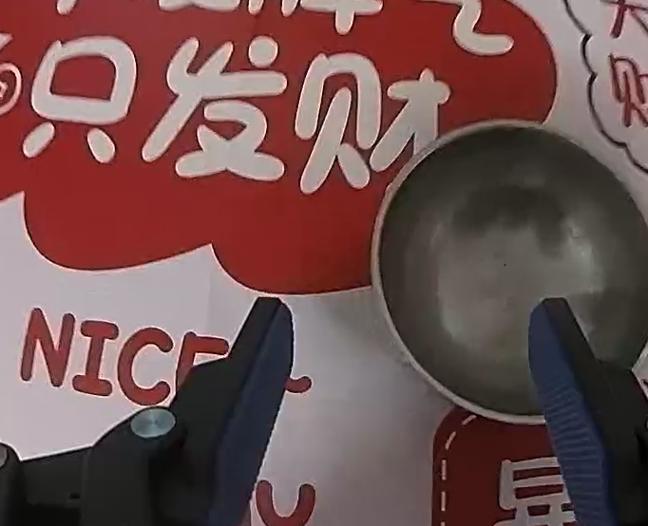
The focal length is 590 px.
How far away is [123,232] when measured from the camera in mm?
248

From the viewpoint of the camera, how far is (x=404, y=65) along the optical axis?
0.910 feet

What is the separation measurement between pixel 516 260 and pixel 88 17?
9.78 inches

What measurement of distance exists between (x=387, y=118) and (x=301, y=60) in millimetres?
52

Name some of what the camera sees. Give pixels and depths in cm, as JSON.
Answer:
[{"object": "dull metal bowl", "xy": [517, 264], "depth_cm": 21.8}]

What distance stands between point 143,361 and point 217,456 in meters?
0.16

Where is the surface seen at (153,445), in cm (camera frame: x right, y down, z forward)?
(-2.5, 2.7, 8.0)

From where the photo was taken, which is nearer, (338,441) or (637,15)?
(338,441)

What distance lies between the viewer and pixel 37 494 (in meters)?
0.07

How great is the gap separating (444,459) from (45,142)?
230 millimetres

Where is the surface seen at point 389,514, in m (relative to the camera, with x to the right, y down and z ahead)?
(0.023, 0.103, 0.221)

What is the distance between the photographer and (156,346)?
0.774 ft

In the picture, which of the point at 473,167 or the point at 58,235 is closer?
the point at 473,167

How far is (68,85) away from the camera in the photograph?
0.874 feet

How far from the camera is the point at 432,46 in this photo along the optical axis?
0.924 ft

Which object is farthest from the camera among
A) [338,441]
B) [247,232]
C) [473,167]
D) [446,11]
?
[446,11]

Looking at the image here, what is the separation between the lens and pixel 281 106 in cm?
26.8

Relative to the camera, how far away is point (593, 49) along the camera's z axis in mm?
286
